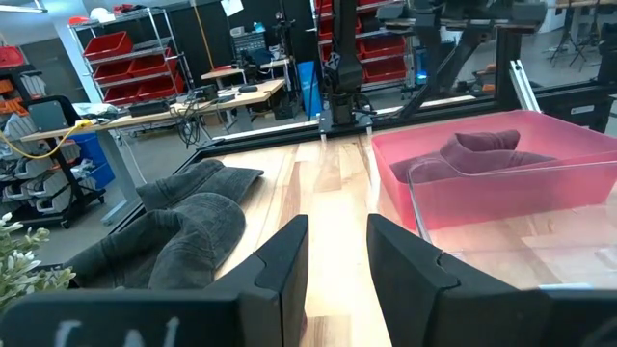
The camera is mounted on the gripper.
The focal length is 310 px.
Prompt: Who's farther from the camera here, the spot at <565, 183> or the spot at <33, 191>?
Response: spot at <33, 191>

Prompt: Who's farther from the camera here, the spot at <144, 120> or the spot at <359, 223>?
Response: spot at <144, 120>

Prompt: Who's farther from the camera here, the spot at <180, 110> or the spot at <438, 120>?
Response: spot at <180, 110>

